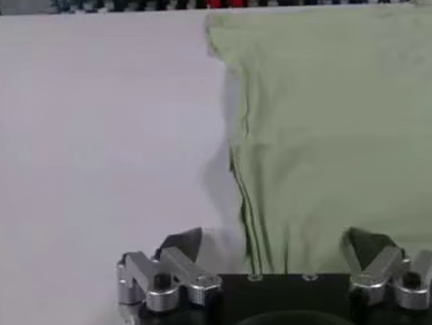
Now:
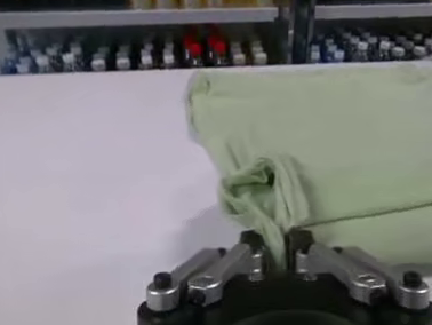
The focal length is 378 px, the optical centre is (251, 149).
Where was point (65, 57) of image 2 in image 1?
[100, 11]
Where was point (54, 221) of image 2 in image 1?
[106, 94]
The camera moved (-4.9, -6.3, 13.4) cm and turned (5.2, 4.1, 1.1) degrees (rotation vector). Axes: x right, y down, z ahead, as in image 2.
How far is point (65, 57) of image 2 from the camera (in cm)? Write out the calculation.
In image 1: (100, 11)
Lens distortion: small
Without the rotation = (100, 11) rotated by (-5.2, -4.1, -1.1) degrees = (70, 48)
Shift in y = 48 - 57 = -9 px, too small to triangulate
Estimated depth: about 107.1 cm
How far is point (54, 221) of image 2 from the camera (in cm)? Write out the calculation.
In image 1: (106, 94)
Lens distortion: small
Without the rotation = (106, 94) rotated by (-5.2, -4.1, -1.1) degrees = (75, 131)
Shift in y = 131 - 221 = -90 px
Pixels from centre = 131 - 149 = -18 px
Depth = (focal length * move down - pixels from centre * move ahead) / shift = (378 * (-6.3) - (-18) * 13.4) / (-90) = (-2381.4 - (-241.2)) / (-90) = -2140.2 / (-90) = 23.8 cm
